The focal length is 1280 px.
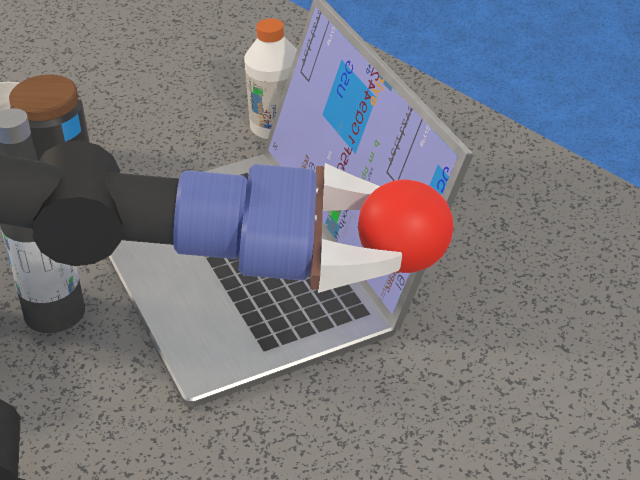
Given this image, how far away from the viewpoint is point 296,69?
4.479 ft

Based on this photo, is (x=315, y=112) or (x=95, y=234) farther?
(x=315, y=112)

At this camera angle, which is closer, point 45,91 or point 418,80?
point 45,91

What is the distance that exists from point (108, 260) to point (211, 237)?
468mm

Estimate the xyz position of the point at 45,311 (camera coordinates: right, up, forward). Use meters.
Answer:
(-0.262, -0.068, 1.216)

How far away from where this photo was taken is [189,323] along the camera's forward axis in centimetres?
122.0

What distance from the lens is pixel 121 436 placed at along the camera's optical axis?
1.129 meters

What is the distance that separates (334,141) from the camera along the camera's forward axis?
129.8 centimetres

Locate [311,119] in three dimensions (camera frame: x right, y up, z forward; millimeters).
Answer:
(-9, 126, 1337)

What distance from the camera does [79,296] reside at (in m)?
1.236

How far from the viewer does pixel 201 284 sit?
1.263 meters

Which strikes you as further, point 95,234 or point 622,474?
point 622,474

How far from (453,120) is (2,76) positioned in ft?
1.858

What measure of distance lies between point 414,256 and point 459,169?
26.7 cm

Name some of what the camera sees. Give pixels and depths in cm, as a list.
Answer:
- bottle (267, 74): 141.1 cm

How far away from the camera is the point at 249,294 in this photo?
124.9 centimetres

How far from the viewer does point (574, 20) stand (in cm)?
307.1

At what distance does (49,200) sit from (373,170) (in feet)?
1.480
